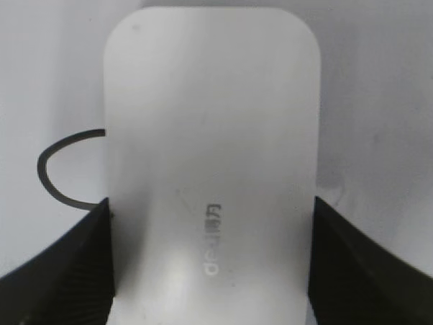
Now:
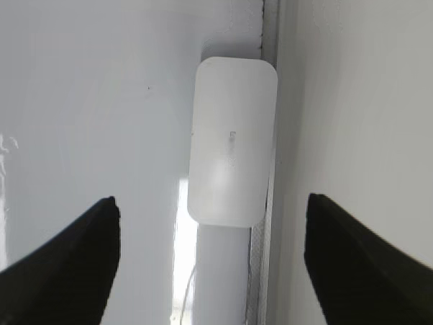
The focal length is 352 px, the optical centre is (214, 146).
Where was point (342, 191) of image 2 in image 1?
out of view
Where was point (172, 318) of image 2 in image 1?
out of view
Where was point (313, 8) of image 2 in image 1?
out of view
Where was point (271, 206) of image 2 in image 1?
out of view
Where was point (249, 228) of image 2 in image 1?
out of view
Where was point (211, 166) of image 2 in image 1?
out of view
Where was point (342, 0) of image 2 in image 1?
out of view
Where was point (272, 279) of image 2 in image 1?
out of view
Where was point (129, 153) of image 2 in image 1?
out of view
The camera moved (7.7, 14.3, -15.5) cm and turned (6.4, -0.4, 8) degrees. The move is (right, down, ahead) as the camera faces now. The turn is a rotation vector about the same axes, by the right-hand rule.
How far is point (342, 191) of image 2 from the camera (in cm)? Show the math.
Match in image 1: out of view, so can't triangulate
Depth ≈ 31.0 cm
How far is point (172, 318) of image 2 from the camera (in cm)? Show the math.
Match in image 1: out of view, so can't triangulate
Depth ≈ 32.5 cm
